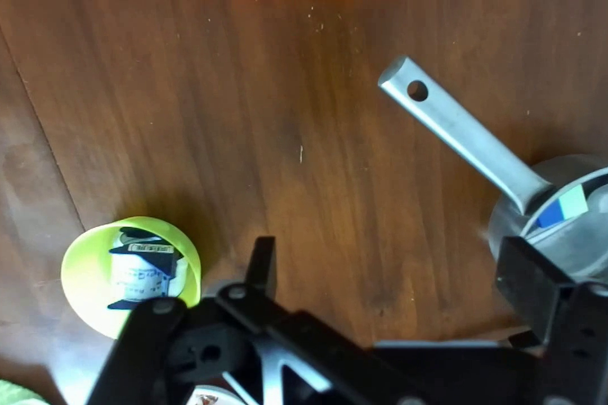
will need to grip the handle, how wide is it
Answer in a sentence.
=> Width-wise, the handle comes in at 2.2 cm.
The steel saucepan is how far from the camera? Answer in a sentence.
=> The camera sees the steel saucepan at a depth of 38.1 cm.
